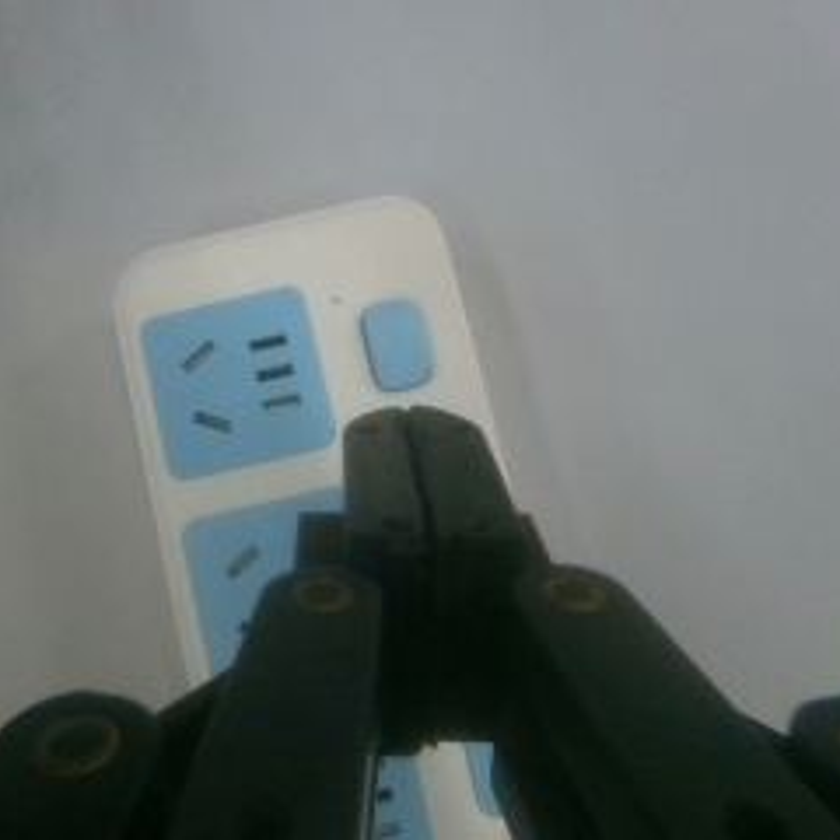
What is the real-world size of the small blue switch at (x=397, y=344) at its longest?
1.7 cm
What gripper opening do I need for the small blue switch at (x=397, y=344)?
1.2 cm
What is the depth value of the small blue switch at (x=397, y=344)?
15.4 cm
